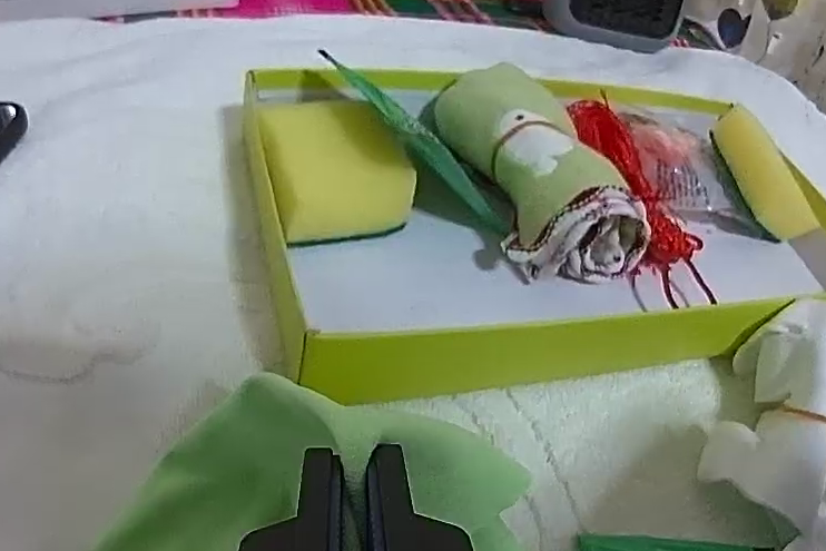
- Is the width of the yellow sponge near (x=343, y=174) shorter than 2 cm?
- no
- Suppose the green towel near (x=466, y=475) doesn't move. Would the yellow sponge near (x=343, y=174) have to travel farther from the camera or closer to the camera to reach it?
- closer
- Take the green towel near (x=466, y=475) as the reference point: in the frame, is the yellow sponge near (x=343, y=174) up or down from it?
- up
